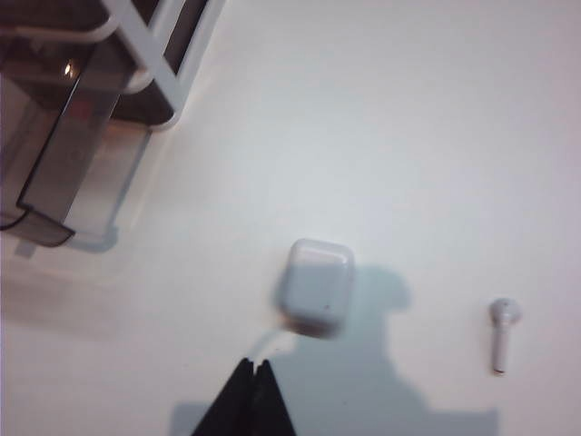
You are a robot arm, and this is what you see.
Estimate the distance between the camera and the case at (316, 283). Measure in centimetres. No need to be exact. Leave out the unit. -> 26
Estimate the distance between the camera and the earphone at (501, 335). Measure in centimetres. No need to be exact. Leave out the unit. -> 26
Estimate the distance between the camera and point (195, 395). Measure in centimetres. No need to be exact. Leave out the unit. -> 26
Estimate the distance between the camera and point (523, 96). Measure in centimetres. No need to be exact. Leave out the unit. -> 32
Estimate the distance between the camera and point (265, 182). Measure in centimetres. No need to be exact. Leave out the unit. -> 32
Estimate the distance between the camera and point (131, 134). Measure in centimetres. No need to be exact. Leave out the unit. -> 35
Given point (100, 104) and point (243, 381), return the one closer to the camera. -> point (243, 381)
